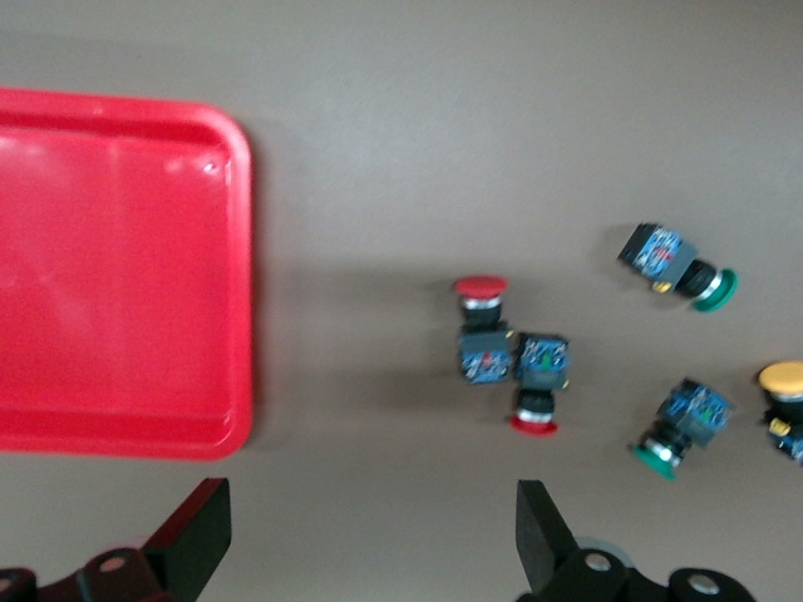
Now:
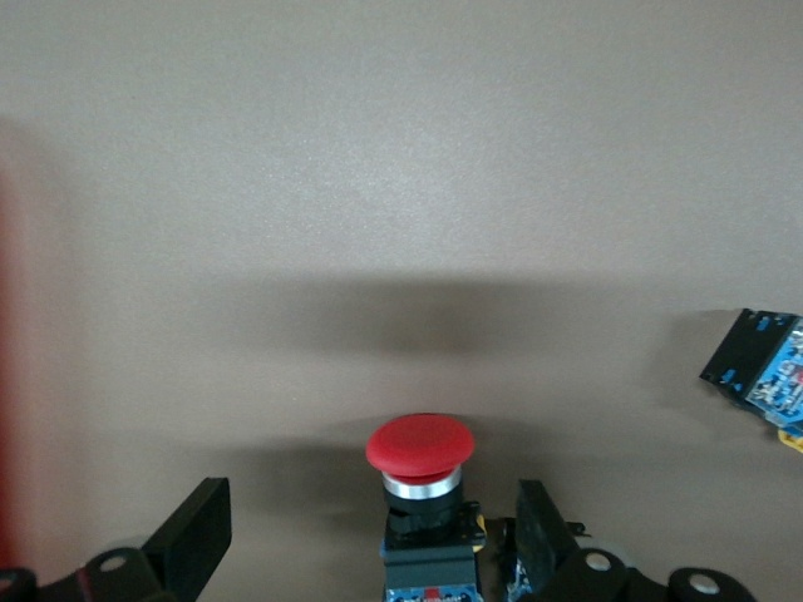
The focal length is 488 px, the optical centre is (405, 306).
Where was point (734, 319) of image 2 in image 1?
[635, 228]
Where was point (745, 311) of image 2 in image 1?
[640, 224]
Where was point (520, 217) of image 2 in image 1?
[530, 175]
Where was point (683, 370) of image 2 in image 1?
[609, 254]
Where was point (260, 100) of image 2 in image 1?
[402, 113]
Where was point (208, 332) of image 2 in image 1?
[371, 233]
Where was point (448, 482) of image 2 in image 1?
[495, 301]
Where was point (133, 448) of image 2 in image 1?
[328, 294]
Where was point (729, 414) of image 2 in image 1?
[632, 277]
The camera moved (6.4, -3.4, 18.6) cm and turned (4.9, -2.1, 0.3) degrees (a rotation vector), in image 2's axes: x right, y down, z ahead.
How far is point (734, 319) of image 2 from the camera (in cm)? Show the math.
Match in image 1: (635, 228)
Lens distortion: small
With the camera's turn undone = (635, 228) rotated by (-4.9, 2.1, -0.3) degrees = (654, 268)
Shift in x = 654 - 734 = -80 px
Pixels from centre = 654 - 405 = 249 px
Depth = (focal length * move right - pixels from centre * move ahead) / shift = (488 * 6.4 - 249 * 18.6) / (-80) = (3123.2 - 4631.4) / (-80) = -1508.2 / (-80) = 18.9 cm
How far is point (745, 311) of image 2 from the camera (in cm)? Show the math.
Match in image 1: (640, 224)
Lens distortion: small
With the camera's turn undone = (640, 224) rotated by (-4.9, 2.1, -0.3) degrees = (659, 264)
Shift in x = 659 - 745 = -86 px
Pixels from centre = 659 - 405 = 254 px
Depth = (focal length * move right - pixels from centre * move ahead) / shift = (488 * 6.4 - 254 * 18.6) / (-86) = (3123.2 - 4724.4) / (-86) = -1601.2 / (-86) = 18.6 cm
